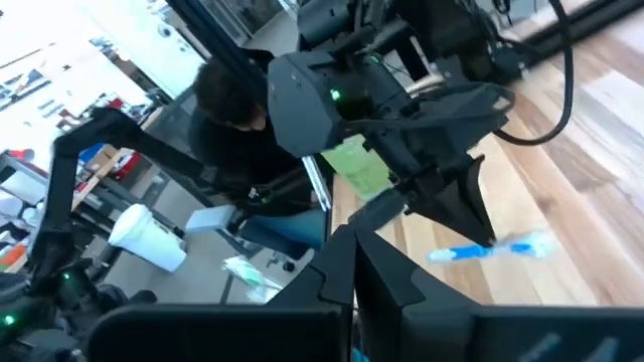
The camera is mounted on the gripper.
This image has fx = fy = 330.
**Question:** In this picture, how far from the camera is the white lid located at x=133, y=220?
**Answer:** Approximately 272.1 centimetres

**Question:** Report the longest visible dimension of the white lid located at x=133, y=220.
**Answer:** Approximately 39.1 centimetres

